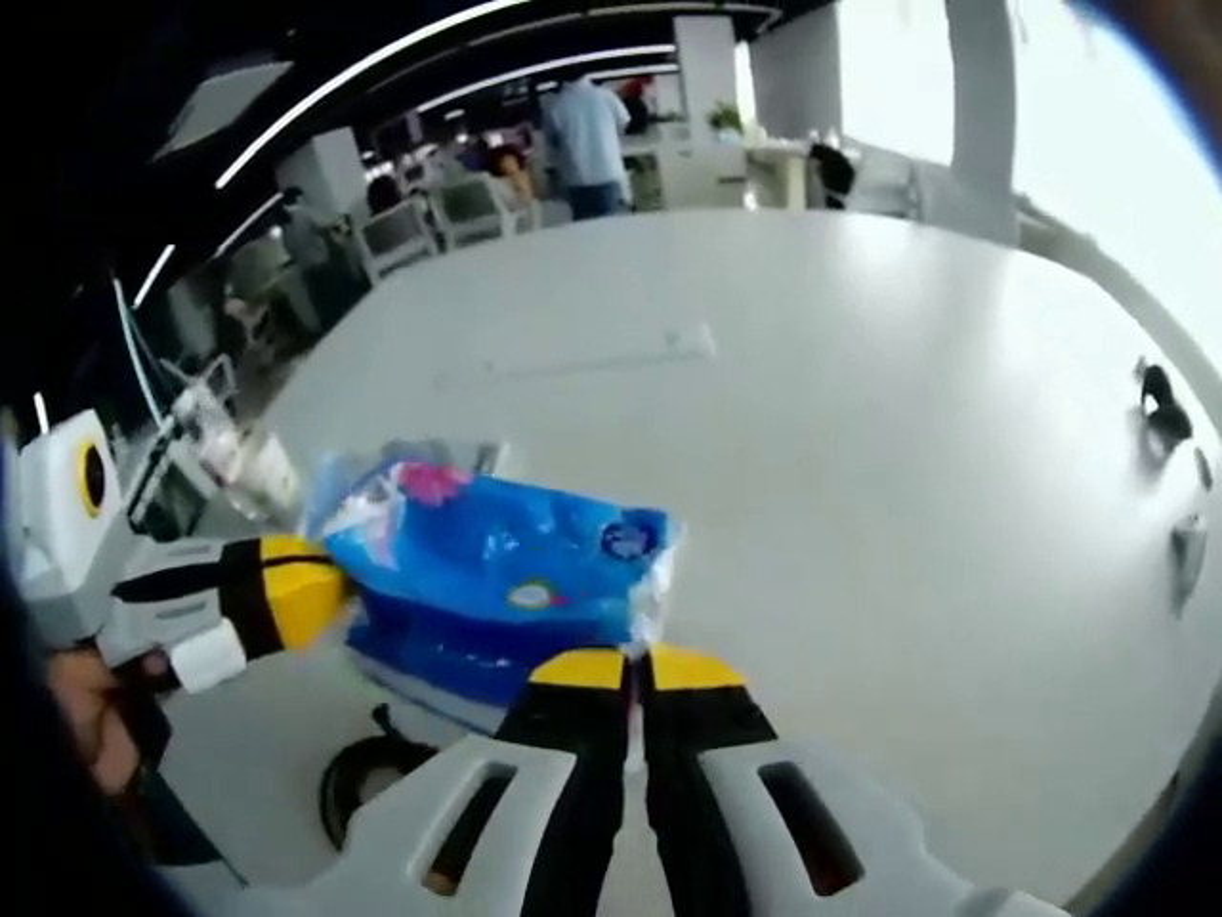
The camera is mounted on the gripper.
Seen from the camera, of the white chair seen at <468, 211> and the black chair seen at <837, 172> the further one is the white chair.
